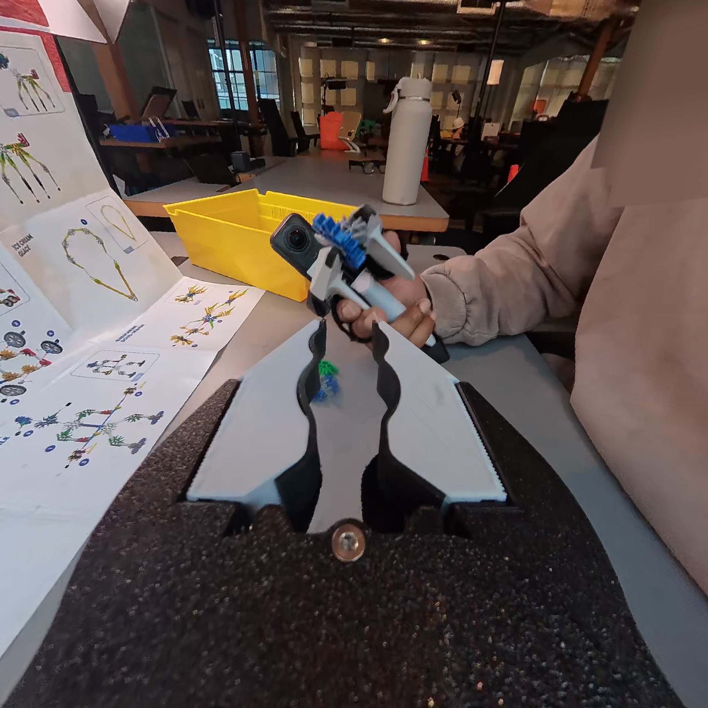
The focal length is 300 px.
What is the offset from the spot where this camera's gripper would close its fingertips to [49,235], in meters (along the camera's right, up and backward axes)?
(-0.343, 0.119, -0.182)

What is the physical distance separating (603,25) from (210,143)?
6238 mm

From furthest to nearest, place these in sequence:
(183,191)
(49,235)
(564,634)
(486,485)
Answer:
1. (183,191)
2. (49,235)
3. (486,485)
4. (564,634)

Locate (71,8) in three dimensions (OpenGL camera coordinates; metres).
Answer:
(-0.439, 0.538, -0.462)

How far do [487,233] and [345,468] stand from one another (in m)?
1.143

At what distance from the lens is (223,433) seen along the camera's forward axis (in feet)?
0.254

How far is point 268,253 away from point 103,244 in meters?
0.208

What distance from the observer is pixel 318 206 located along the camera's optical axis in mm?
586

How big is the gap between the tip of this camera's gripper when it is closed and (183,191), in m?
0.882

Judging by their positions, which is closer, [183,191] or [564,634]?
[564,634]

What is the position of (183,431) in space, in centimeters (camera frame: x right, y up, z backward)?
(-4.5, -2.0, -7.8)

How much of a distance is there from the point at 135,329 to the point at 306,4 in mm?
7205

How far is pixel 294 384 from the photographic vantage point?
94mm

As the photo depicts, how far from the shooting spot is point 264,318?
1.401 feet

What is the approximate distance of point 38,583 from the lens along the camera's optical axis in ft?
0.590

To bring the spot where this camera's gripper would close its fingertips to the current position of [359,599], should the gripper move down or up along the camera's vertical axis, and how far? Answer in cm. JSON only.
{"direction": "down", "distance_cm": 5.2}

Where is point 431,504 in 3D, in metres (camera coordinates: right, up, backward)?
(0.017, -0.033, -0.065)

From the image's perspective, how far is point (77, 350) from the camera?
0.348 metres

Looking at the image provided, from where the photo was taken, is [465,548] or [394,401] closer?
[465,548]

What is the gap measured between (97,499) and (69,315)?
9.69 inches

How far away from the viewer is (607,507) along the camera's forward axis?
23.1 centimetres

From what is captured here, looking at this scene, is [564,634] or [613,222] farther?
[613,222]

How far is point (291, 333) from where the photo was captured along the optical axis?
40.3cm

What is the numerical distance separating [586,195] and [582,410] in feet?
0.748

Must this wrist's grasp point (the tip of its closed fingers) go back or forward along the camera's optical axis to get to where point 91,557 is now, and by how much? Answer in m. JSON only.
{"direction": "back", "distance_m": 0.100}

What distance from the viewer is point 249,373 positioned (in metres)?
0.099

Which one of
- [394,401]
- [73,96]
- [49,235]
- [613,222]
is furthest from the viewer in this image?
[73,96]
